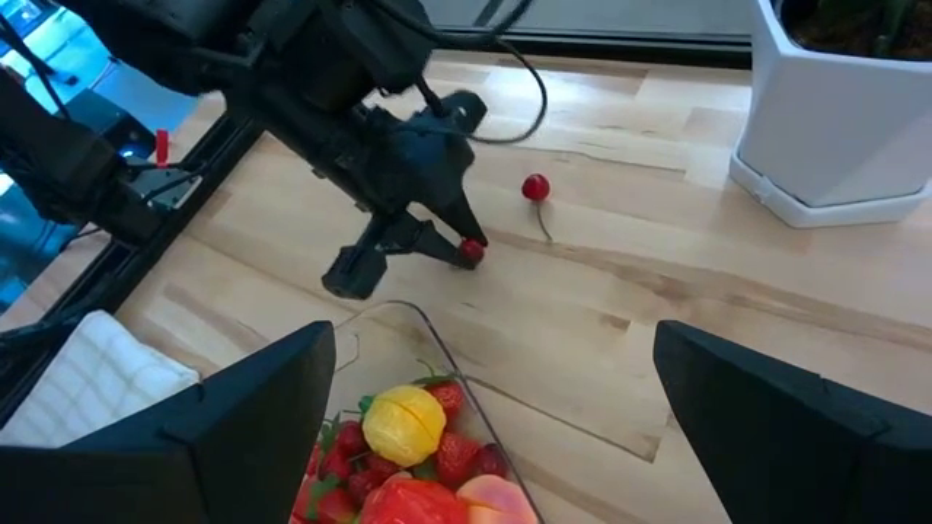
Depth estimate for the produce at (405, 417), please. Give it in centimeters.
29.6 cm.
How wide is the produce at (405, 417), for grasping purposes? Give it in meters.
0.047 m.
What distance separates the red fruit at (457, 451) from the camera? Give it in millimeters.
311 mm.
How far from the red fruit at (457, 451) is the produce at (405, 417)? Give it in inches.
1.8 in.
